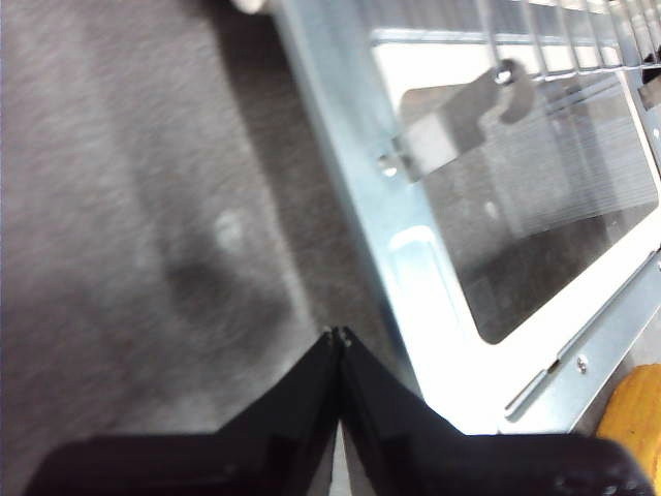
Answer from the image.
The door at [413, 259] has a depth from the camera of 13.9 cm.
The dark grey table at [125, 207] sits 13.9 cm from the camera.
The estimated depth of the point at [524, 240] from the camera is 26.9 cm.
Looking at the point at [60, 34] and the point at [312, 413], what sits nearer the lens is the point at [312, 413].
Between the point at [470, 206] and the point at [139, 425], the one closer to the camera is the point at [139, 425].
The camera depth at the point at [69, 38] is 13.9 cm.
The estimated depth of the point at [244, 251] from the camera is 16.1 cm.
